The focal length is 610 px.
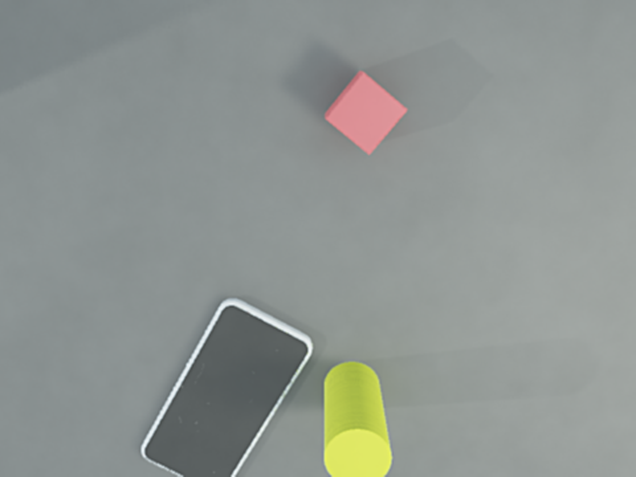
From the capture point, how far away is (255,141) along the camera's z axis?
1.301 ft

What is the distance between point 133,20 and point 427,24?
0.183m

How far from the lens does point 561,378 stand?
17.45 inches

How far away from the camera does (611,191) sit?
1.325 ft

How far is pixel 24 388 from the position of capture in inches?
17.77

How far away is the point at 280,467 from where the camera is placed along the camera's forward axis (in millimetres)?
468

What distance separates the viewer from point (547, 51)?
37.9cm

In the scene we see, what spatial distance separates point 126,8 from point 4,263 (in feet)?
0.648

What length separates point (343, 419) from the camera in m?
0.374

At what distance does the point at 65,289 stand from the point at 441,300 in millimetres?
268

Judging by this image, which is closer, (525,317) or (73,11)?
(73,11)

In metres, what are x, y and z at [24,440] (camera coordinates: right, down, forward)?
(-0.229, 0.158, 0.465)

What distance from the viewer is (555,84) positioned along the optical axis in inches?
15.15

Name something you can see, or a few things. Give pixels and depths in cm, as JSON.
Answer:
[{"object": "cube", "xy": [365, 111], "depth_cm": 35.7}, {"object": "cylinder", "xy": [355, 423], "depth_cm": 36.8}, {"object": "phone", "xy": [227, 392], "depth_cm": 44.1}]

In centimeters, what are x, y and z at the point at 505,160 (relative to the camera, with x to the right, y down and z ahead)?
(12.2, -5.0, 39.9)

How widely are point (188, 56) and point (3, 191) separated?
160mm
